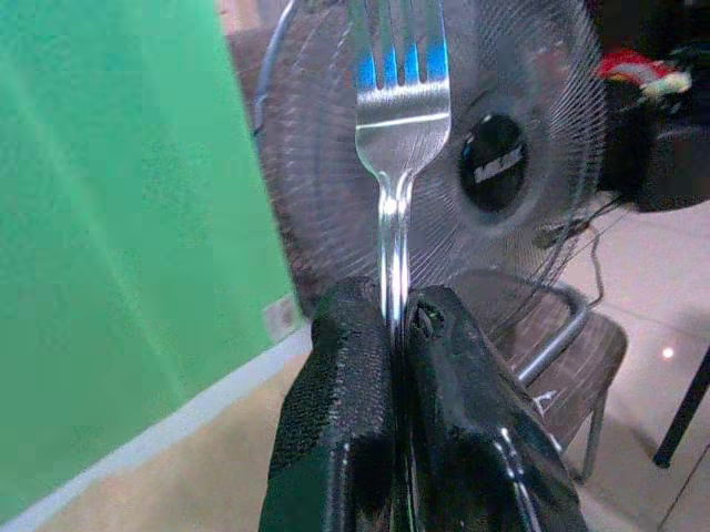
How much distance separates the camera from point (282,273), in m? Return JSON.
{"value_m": 0.302}
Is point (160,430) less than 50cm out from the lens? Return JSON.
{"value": true}
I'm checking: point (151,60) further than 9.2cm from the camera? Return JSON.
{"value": true}
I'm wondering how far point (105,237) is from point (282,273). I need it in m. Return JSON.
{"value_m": 0.110}
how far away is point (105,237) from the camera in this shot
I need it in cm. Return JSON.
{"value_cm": 22.5}
